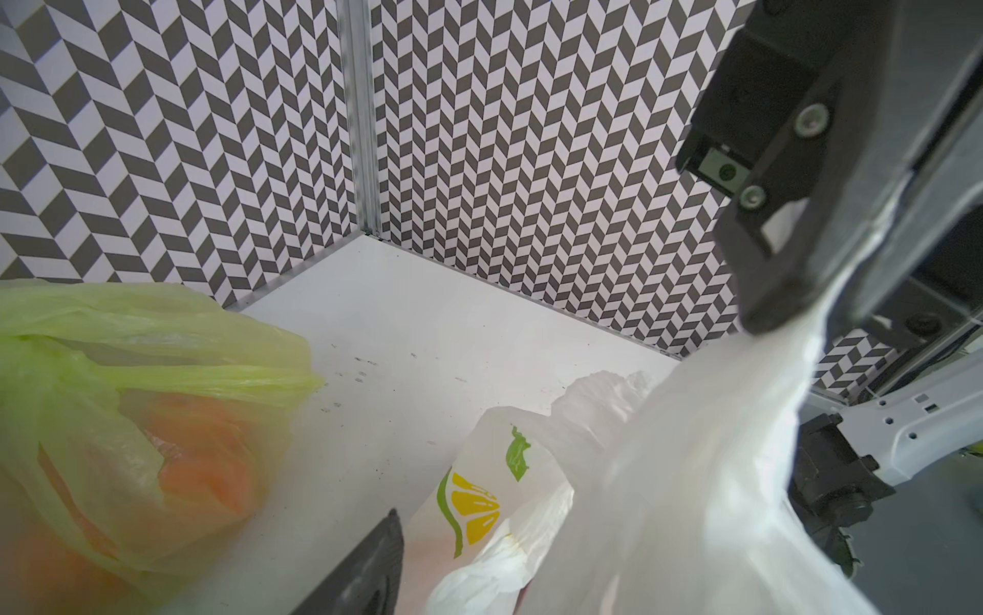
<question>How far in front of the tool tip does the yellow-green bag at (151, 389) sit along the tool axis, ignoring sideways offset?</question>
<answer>12.1 cm</answer>
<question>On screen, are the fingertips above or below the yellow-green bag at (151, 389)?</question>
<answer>below</answer>
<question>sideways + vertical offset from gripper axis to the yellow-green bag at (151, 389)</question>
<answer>left: 24.1 cm, then down: 4.7 cm</answer>
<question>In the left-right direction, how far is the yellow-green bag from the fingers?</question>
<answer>left: 24.1 cm</answer>
